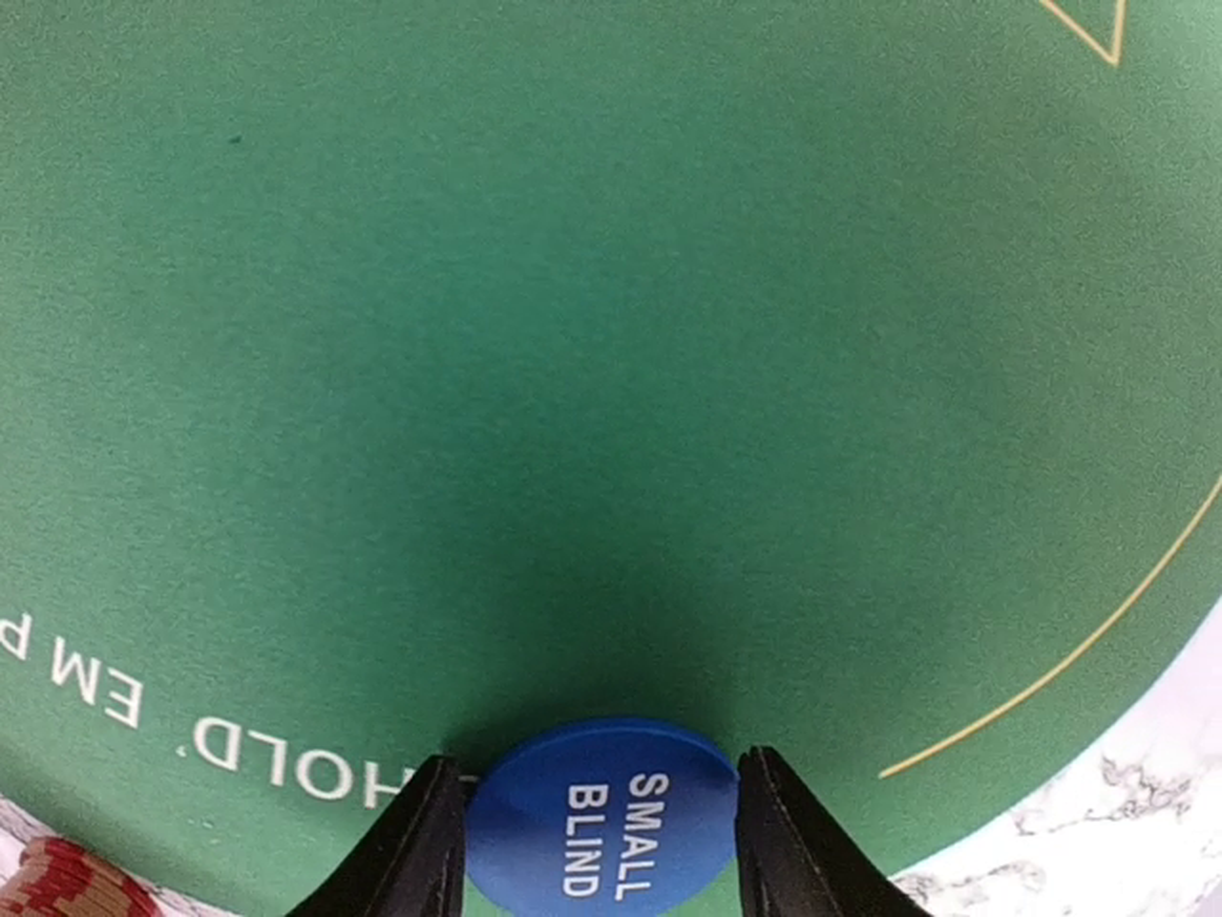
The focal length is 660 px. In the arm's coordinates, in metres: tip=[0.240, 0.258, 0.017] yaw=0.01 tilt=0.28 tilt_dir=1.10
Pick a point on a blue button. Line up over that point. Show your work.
Blue button: at (604, 816)
Spot straight below the gripper: (603, 787)
Gap right in the picture ≈ -0.001 m
Gap up in the picture ≈ -0.005 m
Picture right, in the arm's axes = (cos(yaw), sin(yaw)) = (cos(0.01), sin(0.01)) = (1.000, 0.010)
Picture up, in the arm's axes = (-sin(yaw), cos(yaw)) = (-0.010, 1.000)
Move = gap right * picture right + gap up * picture up = -0.001 * (1.000, 0.010) + (-0.005) * (-0.010, 1.000) = (-0.001, -0.005) m
New position = tip + move = (0.240, 0.258) + (-0.001, -0.005) = (0.239, 0.253) m
Length of the move = sqrt((-0.001)^2 + (-0.005)^2) = 0.005 m
Lined up already (within 0.02 m)? 0.005 < 0.02, so yes
